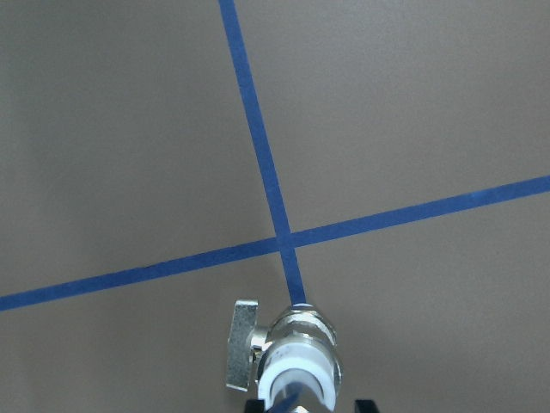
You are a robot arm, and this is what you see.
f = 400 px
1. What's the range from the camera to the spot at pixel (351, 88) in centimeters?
Looking through the camera, the spot at pixel (351, 88) is about 25.9 centimetres away.
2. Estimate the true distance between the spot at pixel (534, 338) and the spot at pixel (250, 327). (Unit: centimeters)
Straight-line distance, the spot at pixel (534, 338) to the spot at pixel (250, 327): 18.3 centimetres.
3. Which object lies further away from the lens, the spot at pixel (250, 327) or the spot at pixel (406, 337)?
Seen from the camera, of the spot at pixel (250, 327) and the spot at pixel (406, 337) the further one is the spot at pixel (406, 337).
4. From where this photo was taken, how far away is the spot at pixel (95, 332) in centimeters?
The camera sees the spot at pixel (95, 332) at a depth of 27.7 centimetres.
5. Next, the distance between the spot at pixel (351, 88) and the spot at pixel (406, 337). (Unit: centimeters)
The distance from the spot at pixel (351, 88) to the spot at pixel (406, 337) is 16.7 centimetres.
